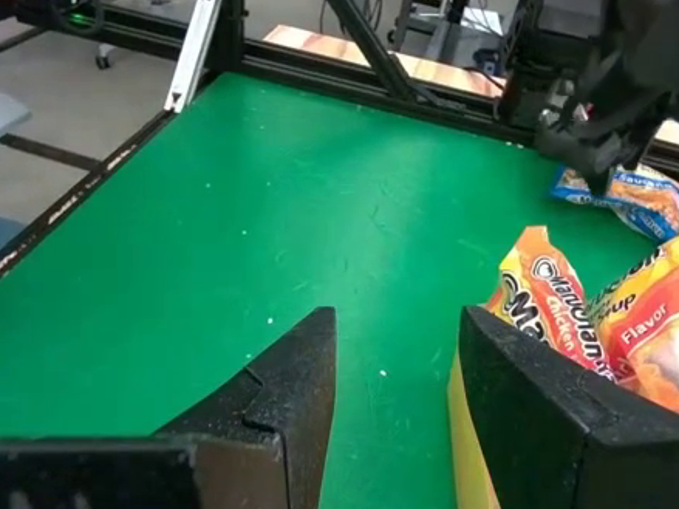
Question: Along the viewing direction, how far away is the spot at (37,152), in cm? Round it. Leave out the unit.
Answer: 182

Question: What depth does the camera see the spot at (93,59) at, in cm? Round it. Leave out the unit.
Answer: 237

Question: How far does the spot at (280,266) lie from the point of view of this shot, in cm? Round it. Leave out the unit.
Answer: 39

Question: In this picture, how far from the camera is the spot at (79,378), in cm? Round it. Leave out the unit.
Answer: 31

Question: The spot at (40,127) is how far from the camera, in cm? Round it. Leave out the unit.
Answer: 194

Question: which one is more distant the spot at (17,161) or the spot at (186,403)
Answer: spot at (17,161)

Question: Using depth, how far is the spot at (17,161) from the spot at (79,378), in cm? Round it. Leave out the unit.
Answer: 179

